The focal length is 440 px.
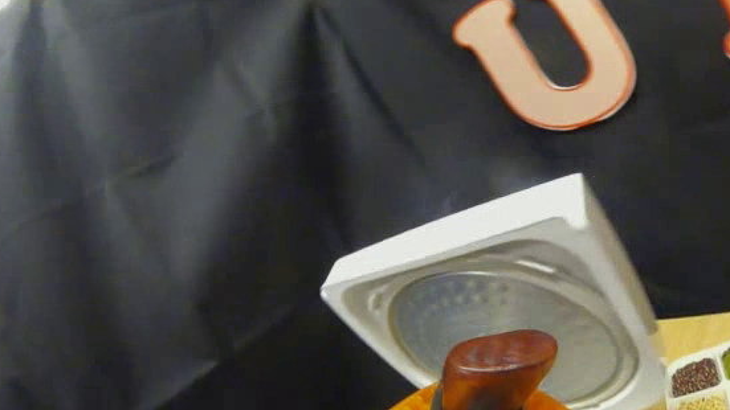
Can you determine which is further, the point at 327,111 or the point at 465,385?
the point at 327,111

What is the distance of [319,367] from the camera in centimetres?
80.0

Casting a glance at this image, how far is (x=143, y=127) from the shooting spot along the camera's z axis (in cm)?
80.7

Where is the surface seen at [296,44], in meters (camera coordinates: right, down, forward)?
(-0.192, -0.450, 0.991)

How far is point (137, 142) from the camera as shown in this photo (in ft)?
2.605

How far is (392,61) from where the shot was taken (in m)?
0.848

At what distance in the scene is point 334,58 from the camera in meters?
0.980

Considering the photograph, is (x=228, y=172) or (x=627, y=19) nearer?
(x=627, y=19)

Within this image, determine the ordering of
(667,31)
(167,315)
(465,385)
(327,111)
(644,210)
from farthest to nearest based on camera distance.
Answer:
(327,111), (167,315), (644,210), (667,31), (465,385)

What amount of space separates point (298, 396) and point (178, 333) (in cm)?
26.4

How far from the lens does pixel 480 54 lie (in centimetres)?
68.8

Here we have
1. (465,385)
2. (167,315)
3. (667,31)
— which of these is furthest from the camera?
(167,315)

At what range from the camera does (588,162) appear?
623mm

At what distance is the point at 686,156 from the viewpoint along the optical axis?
47.8 cm

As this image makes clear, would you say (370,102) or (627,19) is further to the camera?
(370,102)

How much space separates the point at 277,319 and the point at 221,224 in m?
0.237

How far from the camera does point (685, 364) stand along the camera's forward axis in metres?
0.421

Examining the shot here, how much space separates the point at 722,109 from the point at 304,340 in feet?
2.816

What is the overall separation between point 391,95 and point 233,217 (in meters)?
0.444

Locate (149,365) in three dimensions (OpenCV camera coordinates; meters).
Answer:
(-0.420, 0.326, 0.658)

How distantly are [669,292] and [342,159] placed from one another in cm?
79.5

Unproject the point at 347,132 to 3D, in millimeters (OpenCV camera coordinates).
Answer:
(-46, -196, 1013)

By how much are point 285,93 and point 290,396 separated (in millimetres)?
749
